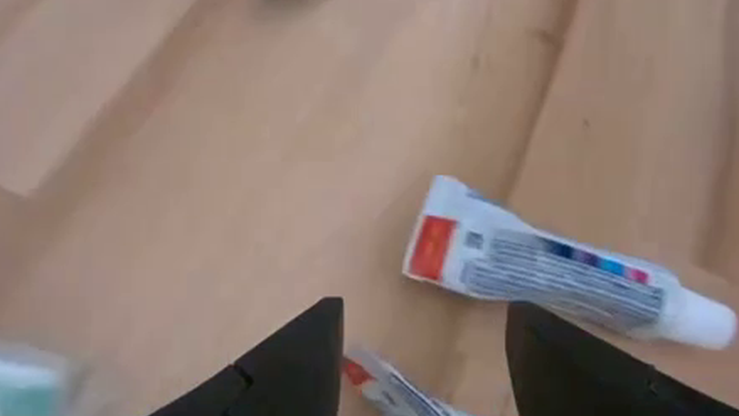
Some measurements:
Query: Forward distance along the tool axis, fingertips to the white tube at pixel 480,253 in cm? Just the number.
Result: 5.4
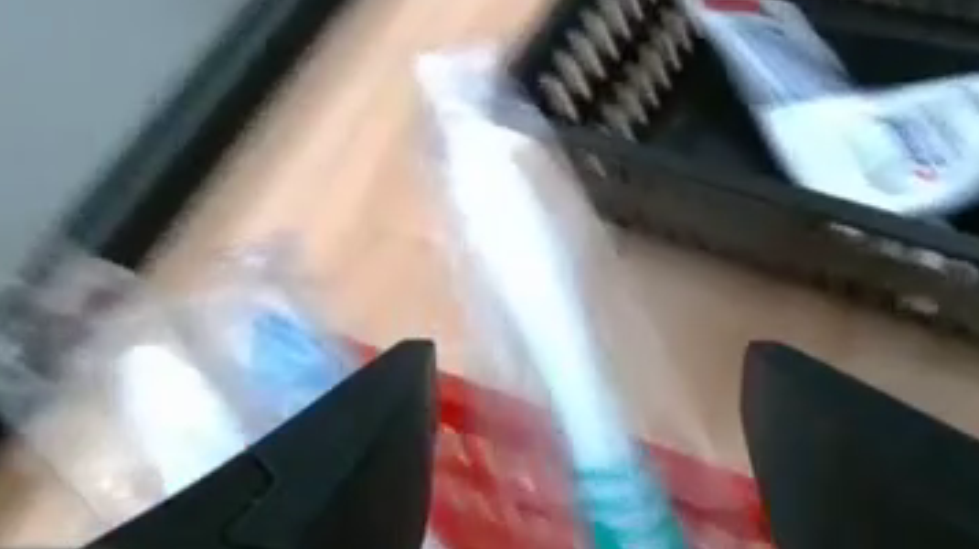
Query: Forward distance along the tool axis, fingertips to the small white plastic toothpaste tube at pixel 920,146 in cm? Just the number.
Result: 7.8
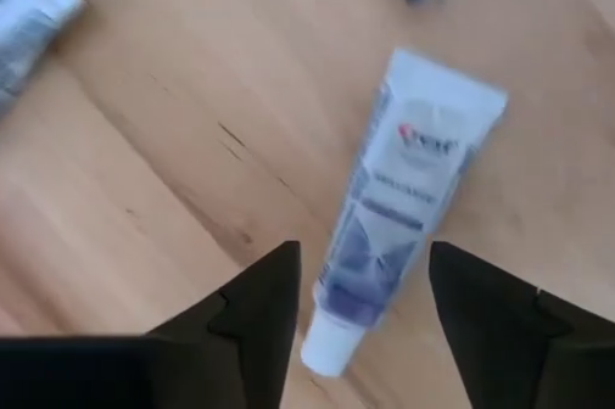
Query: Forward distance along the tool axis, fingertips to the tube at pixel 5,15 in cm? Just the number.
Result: 4.5
